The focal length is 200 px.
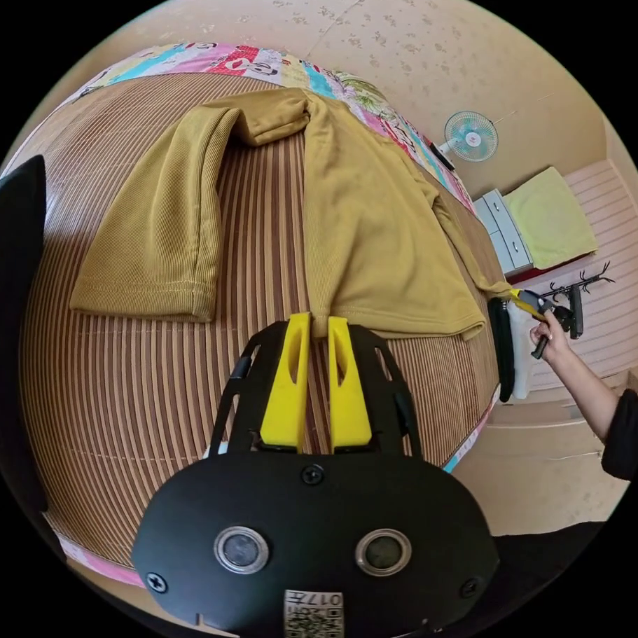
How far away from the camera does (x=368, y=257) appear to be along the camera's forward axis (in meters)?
0.20

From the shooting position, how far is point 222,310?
127 millimetres

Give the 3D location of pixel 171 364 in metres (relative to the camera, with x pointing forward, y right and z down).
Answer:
(0.104, -0.095, 0.029)

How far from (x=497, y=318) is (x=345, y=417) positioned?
0.67m

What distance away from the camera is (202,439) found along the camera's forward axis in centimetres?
10.1

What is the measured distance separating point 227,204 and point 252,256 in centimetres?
5.7

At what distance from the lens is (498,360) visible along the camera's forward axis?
1.483ft

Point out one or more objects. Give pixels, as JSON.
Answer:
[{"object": "striped mat", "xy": [143, 398]}, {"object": "yellow long sleeve shirt", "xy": [361, 223]}]

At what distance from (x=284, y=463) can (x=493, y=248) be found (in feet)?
4.34

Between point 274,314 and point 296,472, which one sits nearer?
point 296,472

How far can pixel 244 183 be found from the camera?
156mm

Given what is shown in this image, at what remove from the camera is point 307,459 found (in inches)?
1.93

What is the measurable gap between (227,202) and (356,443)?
0.630 feet

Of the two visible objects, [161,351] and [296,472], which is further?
[161,351]

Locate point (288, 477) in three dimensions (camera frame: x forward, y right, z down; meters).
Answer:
(0.044, -0.009, 0.045)

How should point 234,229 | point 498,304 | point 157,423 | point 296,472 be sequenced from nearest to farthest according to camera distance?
point 296,472 < point 157,423 < point 234,229 < point 498,304

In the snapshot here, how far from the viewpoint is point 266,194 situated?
165 millimetres

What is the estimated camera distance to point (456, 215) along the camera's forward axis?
546 mm
